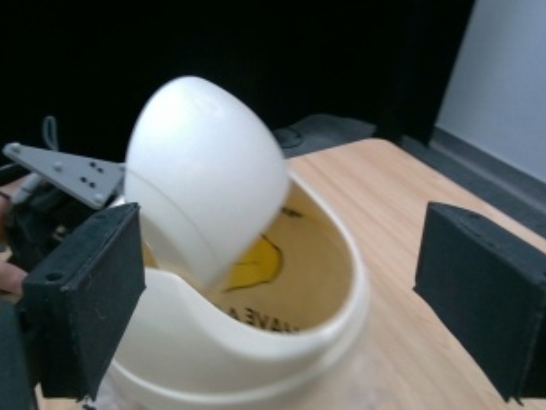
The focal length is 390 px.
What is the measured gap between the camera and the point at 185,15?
1.21 meters

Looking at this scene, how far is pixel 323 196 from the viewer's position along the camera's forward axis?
0.48 metres

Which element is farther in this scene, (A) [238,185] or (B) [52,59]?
(B) [52,59]

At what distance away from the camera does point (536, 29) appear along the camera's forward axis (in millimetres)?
1325

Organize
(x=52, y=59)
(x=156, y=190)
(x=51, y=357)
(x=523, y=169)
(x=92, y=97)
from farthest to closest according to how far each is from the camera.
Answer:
1. (x=523, y=169)
2. (x=92, y=97)
3. (x=52, y=59)
4. (x=156, y=190)
5. (x=51, y=357)

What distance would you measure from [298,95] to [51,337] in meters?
1.68

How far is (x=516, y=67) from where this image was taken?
55.95 inches

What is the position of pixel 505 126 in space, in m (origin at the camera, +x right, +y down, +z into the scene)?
(0.881, -0.300, 1.525)

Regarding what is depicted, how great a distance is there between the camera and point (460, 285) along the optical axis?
0.280 feet

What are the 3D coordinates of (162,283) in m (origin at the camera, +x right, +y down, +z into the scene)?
(-0.039, 0.028, 0.134)

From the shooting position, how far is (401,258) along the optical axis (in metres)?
0.39

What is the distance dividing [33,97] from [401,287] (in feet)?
3.79

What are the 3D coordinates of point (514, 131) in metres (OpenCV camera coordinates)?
(0.897, -0.274, 1.498)

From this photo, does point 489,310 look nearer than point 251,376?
Yes

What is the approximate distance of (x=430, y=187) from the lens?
49.6cm

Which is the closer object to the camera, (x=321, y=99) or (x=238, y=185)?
(x=238, y=185)

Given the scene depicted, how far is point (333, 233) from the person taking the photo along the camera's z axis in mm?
209

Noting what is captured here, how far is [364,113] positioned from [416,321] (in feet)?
4.91

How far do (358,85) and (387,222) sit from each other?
138.0 cm

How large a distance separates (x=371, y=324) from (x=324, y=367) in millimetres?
192

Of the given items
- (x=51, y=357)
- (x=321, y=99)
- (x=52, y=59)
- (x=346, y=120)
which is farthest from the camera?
(x=346, y=120)

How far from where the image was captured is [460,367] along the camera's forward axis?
0.30 meters

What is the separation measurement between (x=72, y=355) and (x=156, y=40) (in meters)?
1.31
